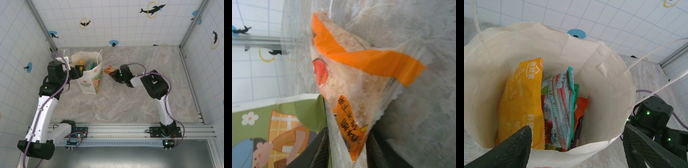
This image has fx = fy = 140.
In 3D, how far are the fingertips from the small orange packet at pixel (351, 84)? 4.2 centimeters
